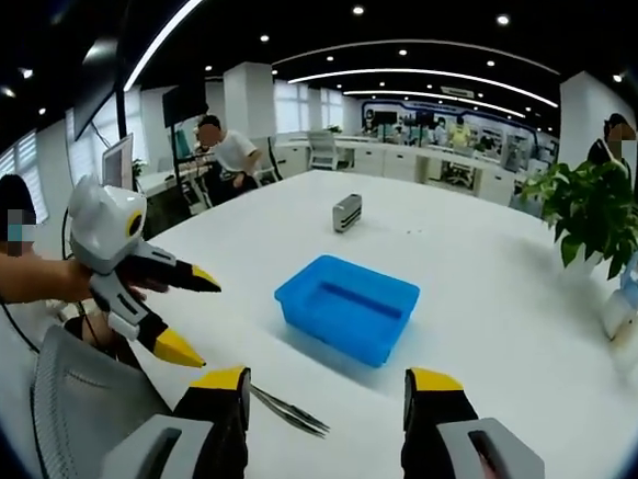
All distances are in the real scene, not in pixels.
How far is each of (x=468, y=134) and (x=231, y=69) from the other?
15.883 ft

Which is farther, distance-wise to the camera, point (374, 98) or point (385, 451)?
point (374, 98)

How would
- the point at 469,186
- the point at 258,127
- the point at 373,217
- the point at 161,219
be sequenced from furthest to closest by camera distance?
the point at 469,186 → the point at 258,127 → the point at 161,219 → the point at 373,217

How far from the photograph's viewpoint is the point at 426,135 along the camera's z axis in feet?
15.08

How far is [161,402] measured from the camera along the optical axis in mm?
184

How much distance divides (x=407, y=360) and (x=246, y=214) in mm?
624

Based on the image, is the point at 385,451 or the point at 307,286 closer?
the point at 385,451

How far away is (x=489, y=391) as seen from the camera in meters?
0.18

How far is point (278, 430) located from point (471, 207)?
0.90 m

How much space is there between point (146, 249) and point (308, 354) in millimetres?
235

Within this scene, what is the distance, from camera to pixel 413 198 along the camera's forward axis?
79.9 centimetres

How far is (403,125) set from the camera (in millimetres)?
5045

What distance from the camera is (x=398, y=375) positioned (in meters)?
0.23

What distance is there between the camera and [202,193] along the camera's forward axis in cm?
211.3

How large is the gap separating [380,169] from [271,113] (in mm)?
2450

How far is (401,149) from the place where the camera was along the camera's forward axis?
8.393 feet

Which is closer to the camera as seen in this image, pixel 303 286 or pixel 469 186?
pixel 303 286

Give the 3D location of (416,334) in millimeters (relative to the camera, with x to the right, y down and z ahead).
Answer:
(135, 131, 283)

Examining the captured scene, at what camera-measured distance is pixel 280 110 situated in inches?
192.29

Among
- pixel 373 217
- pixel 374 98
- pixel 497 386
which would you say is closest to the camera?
pixel 497 386

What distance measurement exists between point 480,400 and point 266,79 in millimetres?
4580

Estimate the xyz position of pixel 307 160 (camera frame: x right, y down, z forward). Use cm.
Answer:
(-16.7, -112.5, 316.4)

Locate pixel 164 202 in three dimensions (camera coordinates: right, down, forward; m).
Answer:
(-1.693, -0.441, 2.125)
